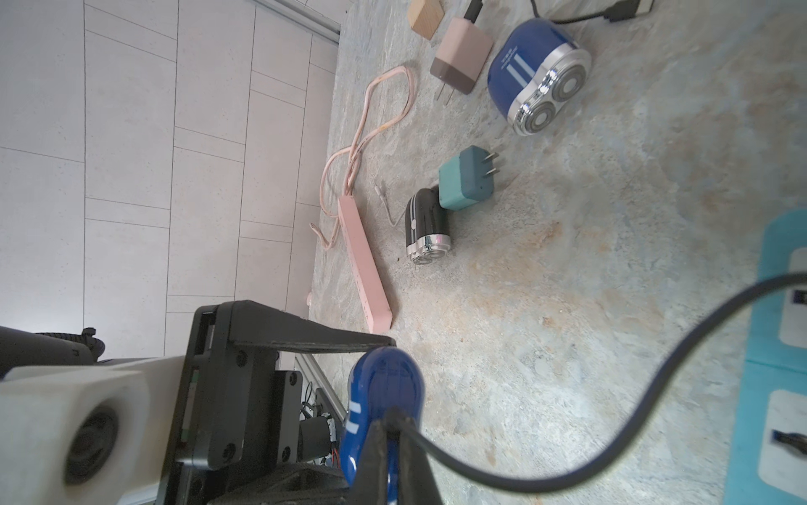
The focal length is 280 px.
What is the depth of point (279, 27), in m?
0.638
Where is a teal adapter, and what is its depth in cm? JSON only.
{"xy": [466, 172], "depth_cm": 25.0}
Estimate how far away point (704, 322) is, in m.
0.139
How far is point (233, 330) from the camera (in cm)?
13.9
